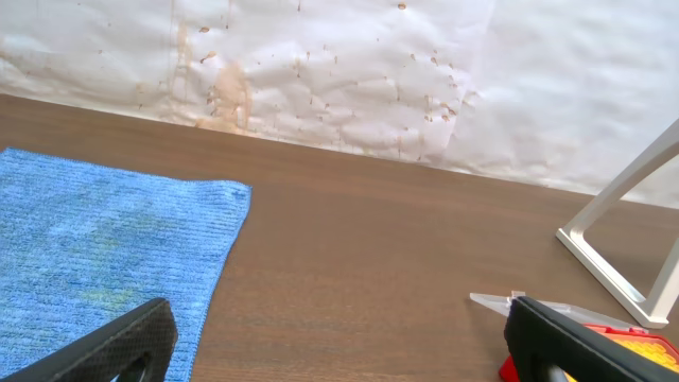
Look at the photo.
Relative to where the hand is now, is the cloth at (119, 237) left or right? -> left
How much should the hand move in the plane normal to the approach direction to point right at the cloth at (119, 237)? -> 8.6 inches to the left / 4.4 inches down
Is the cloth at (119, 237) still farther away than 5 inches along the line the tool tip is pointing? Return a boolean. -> true
